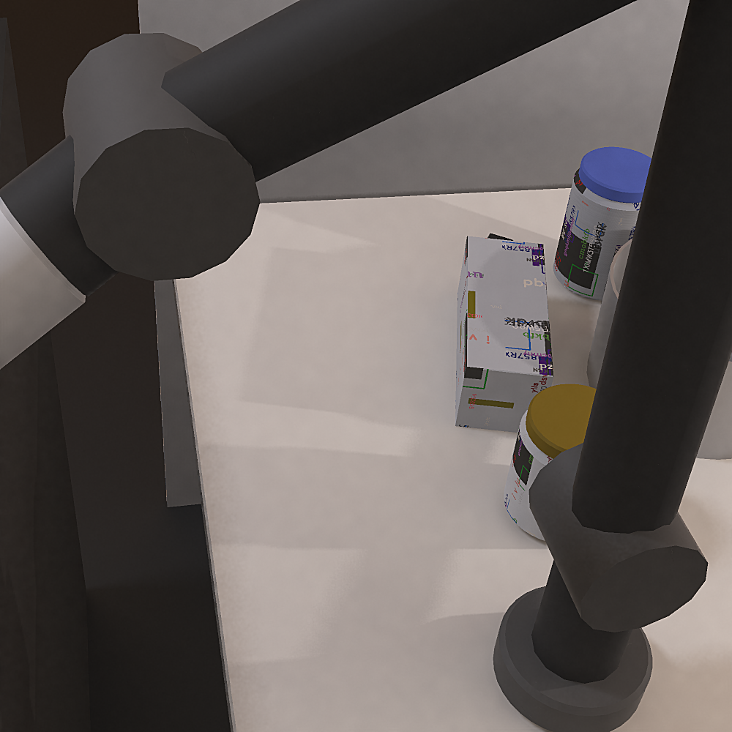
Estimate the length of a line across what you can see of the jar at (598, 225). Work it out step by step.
Real size ≈ 15.3 cm
Opposite edges: (581, 296), (617, 147)
Apparent size = √((617 − 581)² + (296 − 147)²) = 153 px
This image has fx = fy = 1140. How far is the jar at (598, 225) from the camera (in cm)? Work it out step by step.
Depth = focal length × real size ÷ apparent size = 1140 × 15.3 ÷ 153 = 114.0 cm
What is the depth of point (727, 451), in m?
1.015
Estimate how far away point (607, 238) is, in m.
1.124
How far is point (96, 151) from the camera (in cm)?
50.5
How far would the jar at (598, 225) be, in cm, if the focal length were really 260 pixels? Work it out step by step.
Depth = focal length × real size ÷ apparent size = 260 × 15.3 ÷ 153 = 26.0 cm
